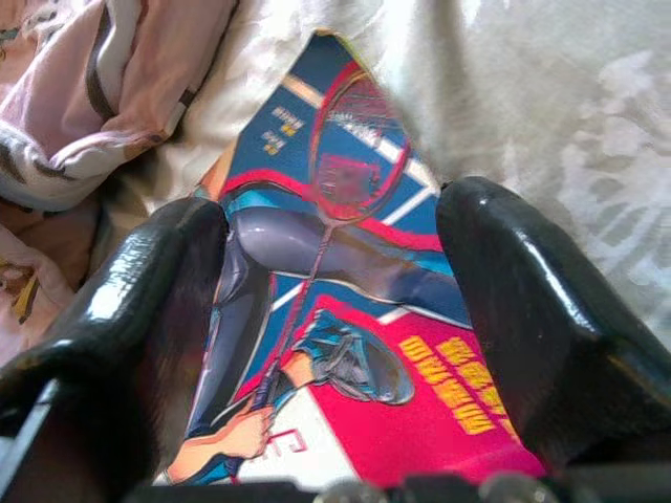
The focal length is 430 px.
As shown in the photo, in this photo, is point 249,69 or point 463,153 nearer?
point 463,153

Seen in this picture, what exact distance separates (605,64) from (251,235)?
0.13m

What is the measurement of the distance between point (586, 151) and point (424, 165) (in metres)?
0.05

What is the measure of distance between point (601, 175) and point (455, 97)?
0.05 metres

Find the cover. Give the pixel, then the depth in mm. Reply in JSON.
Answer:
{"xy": [346, 335], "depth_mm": 134}

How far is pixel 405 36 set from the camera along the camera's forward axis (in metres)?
0.15

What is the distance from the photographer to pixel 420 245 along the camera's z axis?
0.13 m

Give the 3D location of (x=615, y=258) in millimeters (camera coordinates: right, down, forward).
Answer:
(66, 2, 95)

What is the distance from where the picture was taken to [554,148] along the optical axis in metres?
0.11

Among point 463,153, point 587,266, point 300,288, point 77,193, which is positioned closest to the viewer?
point 587,266

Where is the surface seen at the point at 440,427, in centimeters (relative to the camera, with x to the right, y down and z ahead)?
(2.9, 4.7, 10.8)

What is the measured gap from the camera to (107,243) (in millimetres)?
279

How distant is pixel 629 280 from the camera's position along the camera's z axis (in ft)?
0.29

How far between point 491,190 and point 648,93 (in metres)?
0.05

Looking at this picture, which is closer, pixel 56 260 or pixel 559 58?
pixel 559 58

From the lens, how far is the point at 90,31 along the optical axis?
252mm

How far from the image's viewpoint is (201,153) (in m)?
0.23

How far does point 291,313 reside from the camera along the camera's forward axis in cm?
15.1
